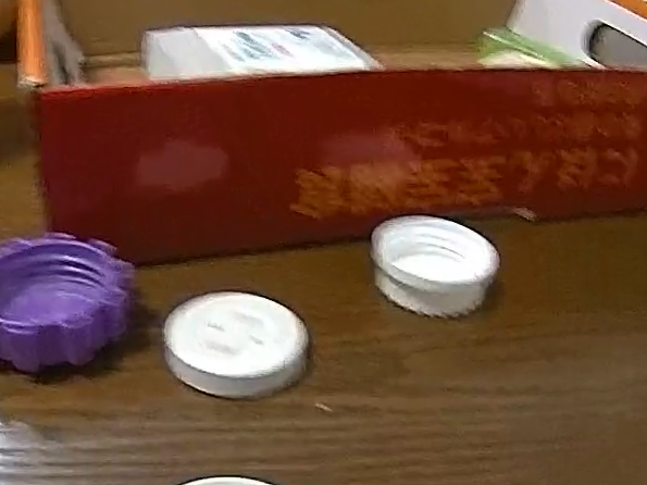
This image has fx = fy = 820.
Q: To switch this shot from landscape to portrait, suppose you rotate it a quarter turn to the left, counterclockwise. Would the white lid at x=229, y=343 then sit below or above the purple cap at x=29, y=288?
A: above
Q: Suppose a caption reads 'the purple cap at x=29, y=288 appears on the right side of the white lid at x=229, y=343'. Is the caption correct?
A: no
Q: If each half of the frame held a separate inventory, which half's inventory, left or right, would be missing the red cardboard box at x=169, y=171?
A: right
